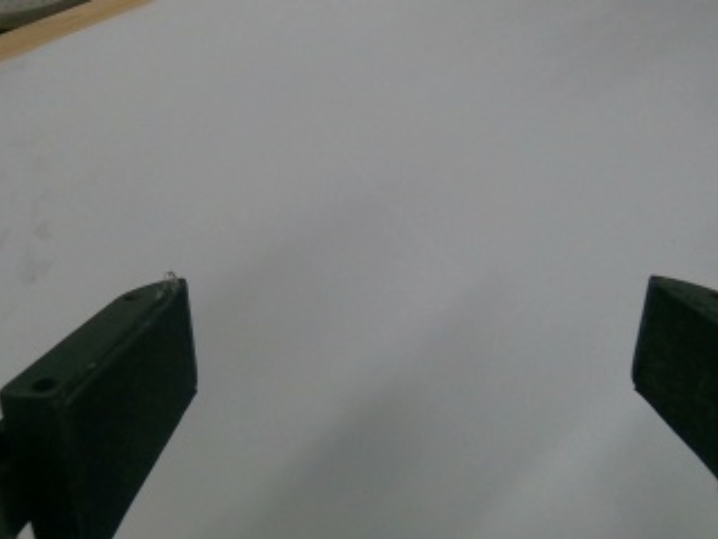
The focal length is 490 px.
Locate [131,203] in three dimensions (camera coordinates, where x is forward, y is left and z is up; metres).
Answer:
(0.218, 0.102, 0.030)

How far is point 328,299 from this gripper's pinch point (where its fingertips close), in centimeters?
6.9

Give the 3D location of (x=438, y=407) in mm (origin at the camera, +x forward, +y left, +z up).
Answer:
(152, -25, -43)

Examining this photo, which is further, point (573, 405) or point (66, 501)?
point (573, 405)

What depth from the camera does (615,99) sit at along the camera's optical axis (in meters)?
0.232

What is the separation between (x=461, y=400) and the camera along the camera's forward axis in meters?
0.153

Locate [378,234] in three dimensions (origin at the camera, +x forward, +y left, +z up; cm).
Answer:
(19.5, -0.8, 1.4)

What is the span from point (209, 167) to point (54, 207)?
0.071 meters

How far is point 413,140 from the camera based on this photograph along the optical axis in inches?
8.90

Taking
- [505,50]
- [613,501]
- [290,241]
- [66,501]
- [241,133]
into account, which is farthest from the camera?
[505,50]

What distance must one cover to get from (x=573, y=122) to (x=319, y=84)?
12.8cm

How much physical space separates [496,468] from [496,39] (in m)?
0.229

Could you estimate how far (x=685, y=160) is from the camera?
0.205 meters

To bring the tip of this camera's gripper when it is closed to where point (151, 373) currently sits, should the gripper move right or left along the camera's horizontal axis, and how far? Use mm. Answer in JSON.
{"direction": "left", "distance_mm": 44}

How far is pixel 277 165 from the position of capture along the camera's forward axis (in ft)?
0.737

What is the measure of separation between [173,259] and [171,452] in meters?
0.078

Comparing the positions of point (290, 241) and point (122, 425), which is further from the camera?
point (290, 241)

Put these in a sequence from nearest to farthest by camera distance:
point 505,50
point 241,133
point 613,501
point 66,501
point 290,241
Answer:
1. point 66,501
2. point 613,501
3. point 290,241
4. point 241,133
5. point 505,50

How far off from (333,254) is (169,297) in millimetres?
108

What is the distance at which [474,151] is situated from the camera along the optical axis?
0.219m

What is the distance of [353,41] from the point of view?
0.920 ft

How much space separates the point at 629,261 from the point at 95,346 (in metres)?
0.175

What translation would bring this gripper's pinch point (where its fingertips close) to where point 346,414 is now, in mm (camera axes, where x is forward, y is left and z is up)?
(40, 14, -38)

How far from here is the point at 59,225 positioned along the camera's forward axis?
214 millimetres

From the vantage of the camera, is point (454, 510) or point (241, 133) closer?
point (454, 510)

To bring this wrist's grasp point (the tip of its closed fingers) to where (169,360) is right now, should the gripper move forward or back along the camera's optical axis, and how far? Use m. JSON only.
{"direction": "back", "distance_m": 0.029}

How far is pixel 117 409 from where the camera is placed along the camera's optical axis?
0.229 feet
